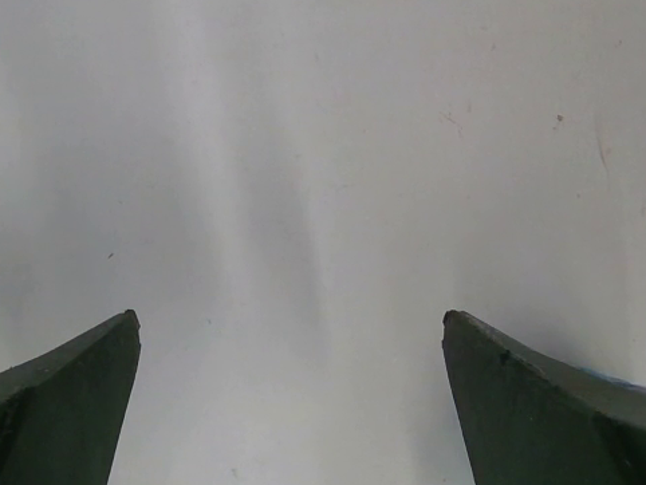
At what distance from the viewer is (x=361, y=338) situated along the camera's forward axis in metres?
0.276

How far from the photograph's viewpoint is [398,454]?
0.284 meters

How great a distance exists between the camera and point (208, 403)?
0.253 meters

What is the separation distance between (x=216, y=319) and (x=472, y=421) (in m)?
0.155

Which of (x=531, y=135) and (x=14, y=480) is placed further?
(x=531, y=135)

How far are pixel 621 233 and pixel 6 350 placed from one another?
0.342m

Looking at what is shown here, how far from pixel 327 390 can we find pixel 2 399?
0.668 feet

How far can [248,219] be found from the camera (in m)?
0.258

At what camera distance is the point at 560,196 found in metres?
0.310

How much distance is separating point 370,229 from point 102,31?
0.525 ft

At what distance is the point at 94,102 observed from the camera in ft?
0.776

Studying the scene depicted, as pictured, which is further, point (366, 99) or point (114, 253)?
point (366, 99)

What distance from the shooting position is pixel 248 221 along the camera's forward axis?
10.15 inches

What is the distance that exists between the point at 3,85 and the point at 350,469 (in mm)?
252

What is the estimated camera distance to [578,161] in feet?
1.029

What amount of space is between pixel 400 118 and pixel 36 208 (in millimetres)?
184

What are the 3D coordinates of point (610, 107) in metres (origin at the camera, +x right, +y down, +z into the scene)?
(0.170, -0.080, 0.320)

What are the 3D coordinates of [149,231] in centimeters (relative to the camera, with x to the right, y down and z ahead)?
(-8.2, -0.5, 24.4)

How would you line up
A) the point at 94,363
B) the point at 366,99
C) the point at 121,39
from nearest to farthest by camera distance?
the point at 94,363 < the point at 121,39 < the point at 366,99

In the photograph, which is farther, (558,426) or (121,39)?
(121,39)

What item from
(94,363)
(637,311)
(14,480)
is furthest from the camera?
(637,311)

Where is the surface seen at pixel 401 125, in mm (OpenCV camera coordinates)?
(41, -62, 281)

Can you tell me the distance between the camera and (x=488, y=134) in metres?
0.296
